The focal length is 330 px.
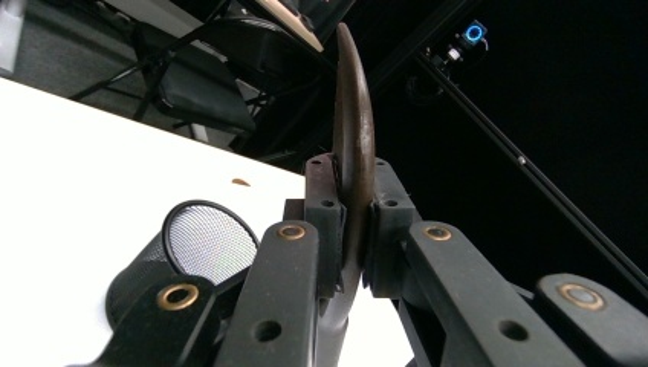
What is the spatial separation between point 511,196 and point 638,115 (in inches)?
15.63

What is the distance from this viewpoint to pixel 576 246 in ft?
3.21

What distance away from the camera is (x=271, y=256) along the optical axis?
68mm

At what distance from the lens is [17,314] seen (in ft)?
0.73

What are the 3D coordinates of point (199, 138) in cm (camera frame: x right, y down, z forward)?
(-57.8, -21.1, 154.0)

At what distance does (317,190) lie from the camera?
9.4cm

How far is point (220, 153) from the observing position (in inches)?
22.03

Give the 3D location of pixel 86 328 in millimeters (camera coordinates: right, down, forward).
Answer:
(-176, 107, 244)

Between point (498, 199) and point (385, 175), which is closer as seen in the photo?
point (385, 175)

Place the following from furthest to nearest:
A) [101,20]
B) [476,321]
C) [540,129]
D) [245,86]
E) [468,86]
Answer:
1. [245,86]
2. [101,20]
3. [468,86]
4. [540,129]
5. [476,321]

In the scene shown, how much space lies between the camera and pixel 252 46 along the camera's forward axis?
0.91m

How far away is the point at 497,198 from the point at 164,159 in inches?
41.98

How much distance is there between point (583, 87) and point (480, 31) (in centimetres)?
41.1

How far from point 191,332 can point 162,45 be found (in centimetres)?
121.5

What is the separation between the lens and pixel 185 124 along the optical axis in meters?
1.55

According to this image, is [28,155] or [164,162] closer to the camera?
[28,155]

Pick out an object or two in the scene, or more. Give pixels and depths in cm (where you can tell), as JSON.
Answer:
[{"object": "mesh cup", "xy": [207, 245]}, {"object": "blade", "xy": [353, 115], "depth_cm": 8.6}]

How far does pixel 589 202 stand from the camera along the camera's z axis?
976 mm
